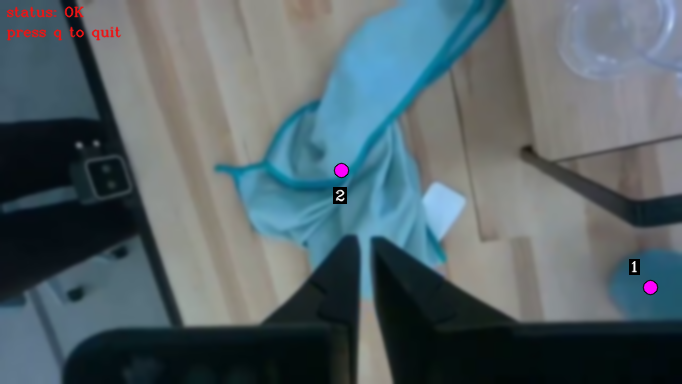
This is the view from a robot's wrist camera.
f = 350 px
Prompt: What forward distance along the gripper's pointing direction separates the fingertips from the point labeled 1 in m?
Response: 0.124 m

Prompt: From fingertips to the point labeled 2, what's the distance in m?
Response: 0.201 m

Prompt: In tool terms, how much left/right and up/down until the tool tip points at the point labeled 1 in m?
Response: right 0.227 m and down 0.105 m

